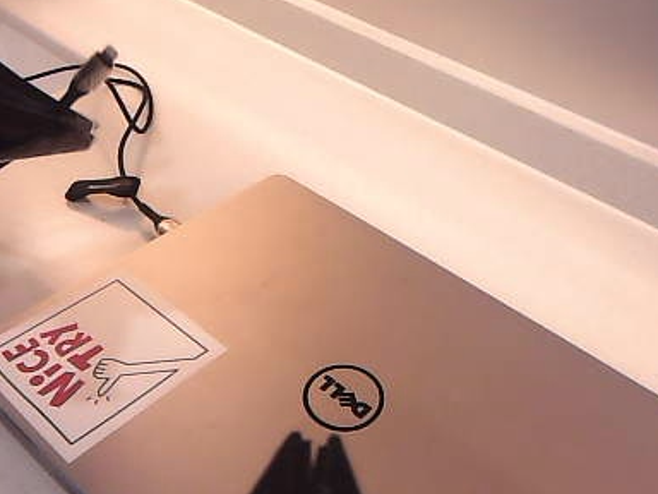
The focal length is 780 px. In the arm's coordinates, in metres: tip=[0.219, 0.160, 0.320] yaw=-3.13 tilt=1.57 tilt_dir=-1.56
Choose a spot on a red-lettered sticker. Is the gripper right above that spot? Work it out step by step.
Red-lettered sticker: at (84, 366)
Going straight down, the gripper lands: below the image
Offset right in the image ≈ -0.119 m
Offset up in the image ≈ 0.212 m
Image right, in the arm's axes = (cos(yaw), sin(yaw)) = (cos(-3.13), sin(-3.13)) = (-1.000, -0.012)
Image up, in the arm's axes = (-sin(yaw), cos(yaw)) = (0.012, -1.000)
Move = offset right × image right + offset up × image up = -0.119 × (-1.000, -0.012) + 0.212 × (0.012, -1.000) = (0.122, -0.211) m
New position = tip + move = (0.219, 0.160) + (0.122, -0.211) = (0.341, -0.051) m
Distance to move = √(0.122² + (-0.211)²) = 0.244 m
Lined up (within 0.02 m)? 0.244 ≥ 0.02, so no
